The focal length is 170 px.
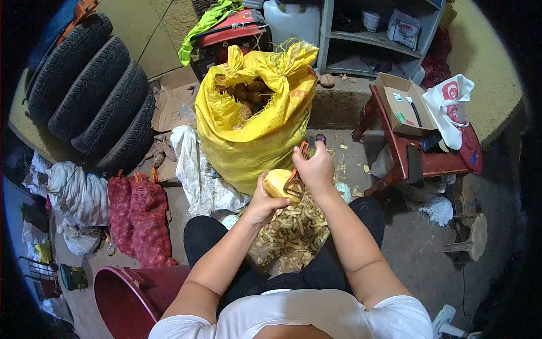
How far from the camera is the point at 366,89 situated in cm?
70.3

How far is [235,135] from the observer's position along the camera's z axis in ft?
1.694

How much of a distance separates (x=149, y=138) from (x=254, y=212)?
3.204 ft

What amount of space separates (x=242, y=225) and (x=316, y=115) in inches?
30.67

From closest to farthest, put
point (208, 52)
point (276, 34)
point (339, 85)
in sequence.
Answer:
point (276, 34), point (208, 52), point (339, 85)

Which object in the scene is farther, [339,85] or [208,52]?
[339,85]

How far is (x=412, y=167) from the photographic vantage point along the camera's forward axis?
0.456 metres

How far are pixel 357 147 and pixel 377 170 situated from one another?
0.640ft

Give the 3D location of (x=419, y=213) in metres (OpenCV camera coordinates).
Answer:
(0.938, 0.258, 0.746)

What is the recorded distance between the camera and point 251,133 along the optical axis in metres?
0.496

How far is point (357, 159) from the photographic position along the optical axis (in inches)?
36.62

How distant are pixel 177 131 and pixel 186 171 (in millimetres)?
217

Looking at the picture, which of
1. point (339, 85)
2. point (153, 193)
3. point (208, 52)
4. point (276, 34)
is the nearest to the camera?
point (276, 34)

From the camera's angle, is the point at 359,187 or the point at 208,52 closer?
the point at 208,52

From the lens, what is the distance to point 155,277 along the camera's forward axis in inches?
16.12

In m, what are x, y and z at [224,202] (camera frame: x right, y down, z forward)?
(-0.208, 0.142, 0.799)

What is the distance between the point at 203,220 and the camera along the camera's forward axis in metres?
0.454

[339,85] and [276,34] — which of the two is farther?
[339,85]

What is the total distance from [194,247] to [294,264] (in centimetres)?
54.5

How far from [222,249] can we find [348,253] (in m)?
0.257

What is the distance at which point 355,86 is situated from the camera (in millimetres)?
714

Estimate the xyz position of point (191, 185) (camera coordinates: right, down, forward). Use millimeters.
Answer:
(-330, 57, 696)

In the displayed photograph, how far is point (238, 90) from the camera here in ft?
2.257
